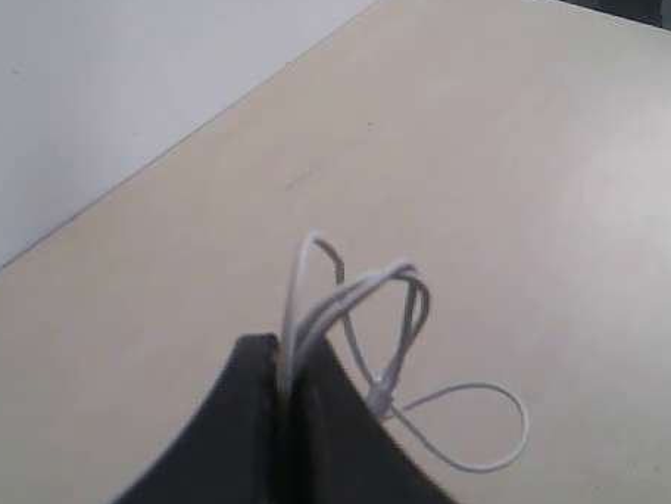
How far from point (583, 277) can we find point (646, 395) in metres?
0.111

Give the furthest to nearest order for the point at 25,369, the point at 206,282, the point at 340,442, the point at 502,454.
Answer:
the point at 206,282 > the point at 25,369 > the point at 502,454 > the point at 340,442

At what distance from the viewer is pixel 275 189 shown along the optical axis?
0.705 m

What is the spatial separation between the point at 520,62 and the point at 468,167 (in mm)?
200

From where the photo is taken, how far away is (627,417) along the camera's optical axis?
53.7 cm

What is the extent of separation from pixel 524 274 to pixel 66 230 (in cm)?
41.7

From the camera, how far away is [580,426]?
533mm

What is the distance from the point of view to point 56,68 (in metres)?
0.586

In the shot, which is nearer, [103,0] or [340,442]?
[340,442]

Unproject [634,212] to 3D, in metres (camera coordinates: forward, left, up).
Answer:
(0.674, -0.267, 0.036)

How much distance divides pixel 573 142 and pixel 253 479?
723mm

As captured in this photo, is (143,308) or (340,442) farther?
(143,308)

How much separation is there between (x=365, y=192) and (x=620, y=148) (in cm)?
25.7

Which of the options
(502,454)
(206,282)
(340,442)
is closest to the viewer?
(340,442)

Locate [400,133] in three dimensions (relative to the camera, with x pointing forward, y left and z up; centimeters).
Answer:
(76.0, -6.9, 12.5)

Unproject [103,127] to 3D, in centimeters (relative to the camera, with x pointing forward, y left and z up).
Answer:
(66.1, 21.7, 11.6)

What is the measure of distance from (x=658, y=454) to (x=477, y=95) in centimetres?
42.3

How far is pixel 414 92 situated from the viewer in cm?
81.1

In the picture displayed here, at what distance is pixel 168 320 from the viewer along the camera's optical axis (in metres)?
0.600

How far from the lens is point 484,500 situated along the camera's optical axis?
1.633 ft

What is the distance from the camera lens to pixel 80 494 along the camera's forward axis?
0.502 meters

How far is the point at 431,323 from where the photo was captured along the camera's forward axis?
0.593 metres

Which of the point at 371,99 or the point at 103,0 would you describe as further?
the point at 371,99
